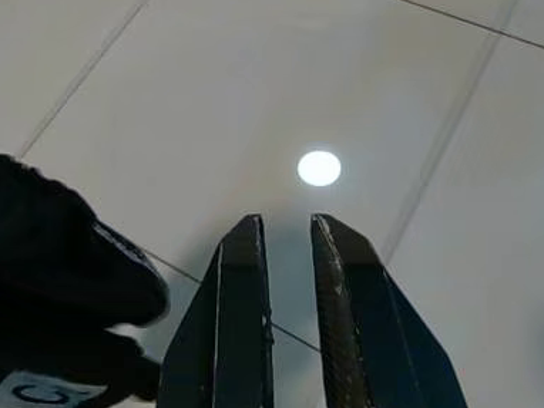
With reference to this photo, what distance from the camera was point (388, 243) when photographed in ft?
2.70

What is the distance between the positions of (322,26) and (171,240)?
43.3cm

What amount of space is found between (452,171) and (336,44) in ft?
0.90

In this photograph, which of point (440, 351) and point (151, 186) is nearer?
point (440, 351)

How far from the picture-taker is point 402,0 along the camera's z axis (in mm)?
955

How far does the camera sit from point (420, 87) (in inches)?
35.32

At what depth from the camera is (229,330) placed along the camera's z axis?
79 millimetres

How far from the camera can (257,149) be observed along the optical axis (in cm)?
88.0

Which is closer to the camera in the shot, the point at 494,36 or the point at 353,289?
the point at 353,289

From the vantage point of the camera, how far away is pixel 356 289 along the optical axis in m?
0.09

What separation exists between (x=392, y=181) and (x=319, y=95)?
17.7 cm

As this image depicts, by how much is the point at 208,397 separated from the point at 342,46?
913 mm

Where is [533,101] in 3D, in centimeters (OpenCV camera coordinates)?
(39.3, -15.6, 88.2)

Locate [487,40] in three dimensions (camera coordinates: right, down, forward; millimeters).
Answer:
(343, -262, 919)

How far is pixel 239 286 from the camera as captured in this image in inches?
3.39

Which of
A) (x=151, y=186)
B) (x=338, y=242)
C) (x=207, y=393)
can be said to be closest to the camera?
(x=207, y=393)

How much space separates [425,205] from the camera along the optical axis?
0.84m

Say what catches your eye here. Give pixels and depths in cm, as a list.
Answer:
- white label [42, 403]: 30.6 cm
